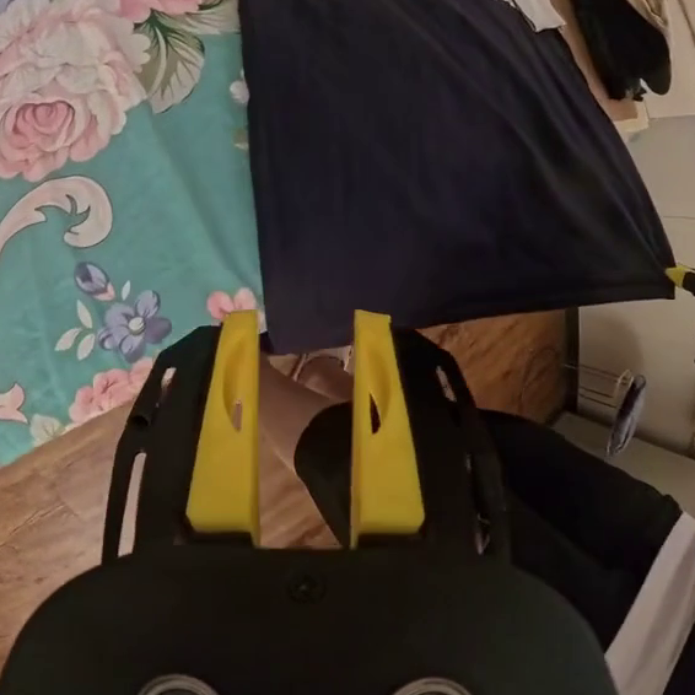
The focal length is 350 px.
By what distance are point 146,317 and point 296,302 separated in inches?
3.72

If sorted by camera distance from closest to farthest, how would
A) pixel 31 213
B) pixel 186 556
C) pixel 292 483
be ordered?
pixel 186 556 → pixel 31 213 → pixel 292 483

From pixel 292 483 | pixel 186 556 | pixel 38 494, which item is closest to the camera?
pixel 186 556

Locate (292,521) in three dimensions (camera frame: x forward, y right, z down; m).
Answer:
(1.013, -0.162, 0.551)

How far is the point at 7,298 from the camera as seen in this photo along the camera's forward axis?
0.129 m

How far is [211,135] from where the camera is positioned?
16.9cm

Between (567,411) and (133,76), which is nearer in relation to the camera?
(133,76)

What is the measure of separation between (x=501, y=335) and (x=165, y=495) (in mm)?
1342

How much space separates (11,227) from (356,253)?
21.6 centimetres

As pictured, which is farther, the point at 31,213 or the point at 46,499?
the point at 46,499

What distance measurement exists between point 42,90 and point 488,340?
1299 millimetres

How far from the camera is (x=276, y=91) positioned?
179 millimetres

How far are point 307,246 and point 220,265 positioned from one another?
0.057 meters

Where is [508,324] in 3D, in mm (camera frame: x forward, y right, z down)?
(1267, 628, -80)

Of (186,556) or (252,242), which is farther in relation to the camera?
(252,242)

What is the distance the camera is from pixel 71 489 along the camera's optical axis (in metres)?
0.621

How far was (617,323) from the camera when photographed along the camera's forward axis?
127.8 cm

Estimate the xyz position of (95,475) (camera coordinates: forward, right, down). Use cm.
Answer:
(64.8, -58.4, 31.6)

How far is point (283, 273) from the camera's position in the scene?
21.2 cm

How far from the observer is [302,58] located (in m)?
0.180

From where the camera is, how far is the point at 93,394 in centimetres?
17.0

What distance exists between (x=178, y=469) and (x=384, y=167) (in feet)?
0.752

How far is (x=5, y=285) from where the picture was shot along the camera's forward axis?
0.126m
